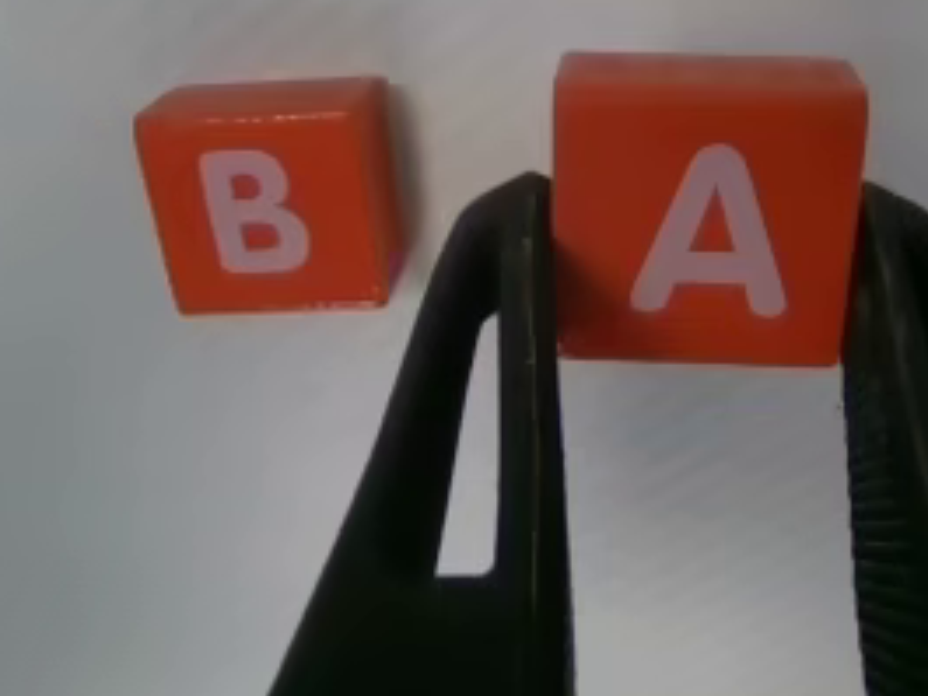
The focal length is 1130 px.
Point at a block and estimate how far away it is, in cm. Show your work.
Location: (702, 141)
Edges: (556, 206), (857, 212)
Apparent span = √((857 - 556)² + (212 - 206)²) = 301 px
Physical span ≈ 2.9 cm
Distance from the camera = focal length · physical span / apparent span = 1130 · 2.9 / 301 = 10.9 cm
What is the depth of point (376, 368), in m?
0.177
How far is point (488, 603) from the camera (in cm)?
7.7
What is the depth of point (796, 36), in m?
0.153
